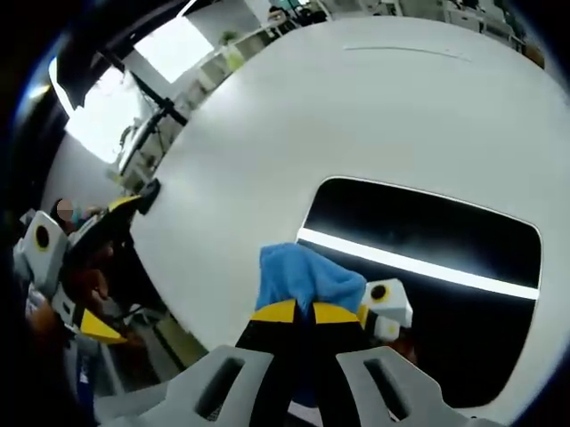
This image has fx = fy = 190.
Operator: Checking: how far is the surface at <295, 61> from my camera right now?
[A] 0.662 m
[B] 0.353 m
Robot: [B] 0.353 m
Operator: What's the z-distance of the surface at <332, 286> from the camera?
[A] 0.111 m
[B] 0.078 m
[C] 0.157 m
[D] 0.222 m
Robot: [A] 0.111 m
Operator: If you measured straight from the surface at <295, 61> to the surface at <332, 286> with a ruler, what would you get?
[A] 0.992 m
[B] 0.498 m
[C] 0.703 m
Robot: [B] 0.498 m
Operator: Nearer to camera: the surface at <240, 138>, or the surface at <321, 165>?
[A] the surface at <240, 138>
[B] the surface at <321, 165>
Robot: [B] the surface at <321, 165>
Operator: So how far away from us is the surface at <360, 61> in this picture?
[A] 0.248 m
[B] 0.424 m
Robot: [A] 0.248 m
